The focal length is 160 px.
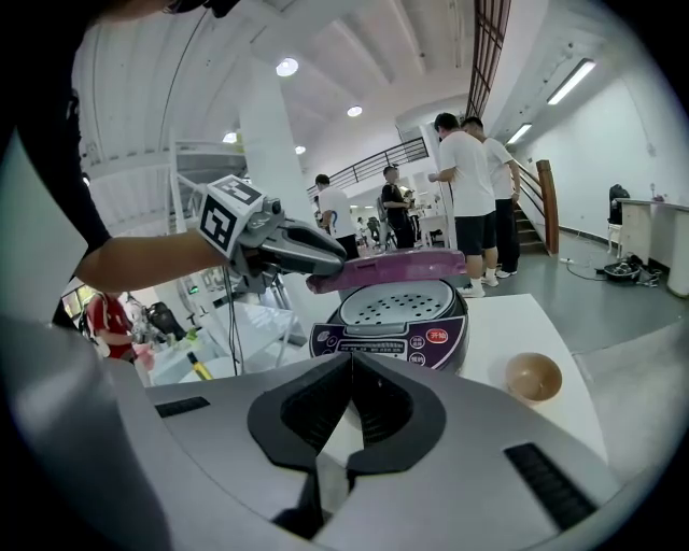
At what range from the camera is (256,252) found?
0.595 ft

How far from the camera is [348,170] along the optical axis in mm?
6362

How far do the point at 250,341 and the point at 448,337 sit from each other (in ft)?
3.981

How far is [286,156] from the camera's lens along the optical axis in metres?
0.834

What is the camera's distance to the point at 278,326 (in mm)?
1108

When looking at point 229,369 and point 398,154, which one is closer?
point 229,369

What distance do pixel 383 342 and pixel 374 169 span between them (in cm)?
733.4

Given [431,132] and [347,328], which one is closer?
[347,328]

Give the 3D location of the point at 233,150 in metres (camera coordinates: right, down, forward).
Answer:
(-0.797, -0.825, 0.778)

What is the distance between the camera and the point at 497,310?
42.7cm

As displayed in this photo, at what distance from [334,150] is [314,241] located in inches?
314.56

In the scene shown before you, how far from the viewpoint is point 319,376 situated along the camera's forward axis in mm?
77

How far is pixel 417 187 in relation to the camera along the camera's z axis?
17.612 feet

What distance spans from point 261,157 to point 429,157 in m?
6.214

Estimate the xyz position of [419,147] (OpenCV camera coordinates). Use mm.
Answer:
(2536, -4824, 5049)

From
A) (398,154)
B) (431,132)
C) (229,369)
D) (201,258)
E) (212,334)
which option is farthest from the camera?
(398,154)

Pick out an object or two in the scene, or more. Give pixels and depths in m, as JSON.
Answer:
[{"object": "rice cooker", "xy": [394, 324], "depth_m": 0.193}]

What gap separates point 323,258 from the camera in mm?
193
